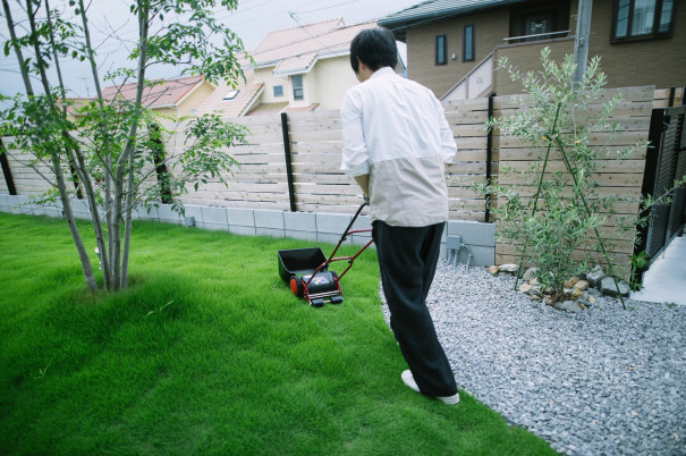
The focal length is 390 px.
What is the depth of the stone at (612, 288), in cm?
342.8
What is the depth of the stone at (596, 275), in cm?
355.9
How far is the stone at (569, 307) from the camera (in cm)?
325.6
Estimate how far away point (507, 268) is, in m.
4.02
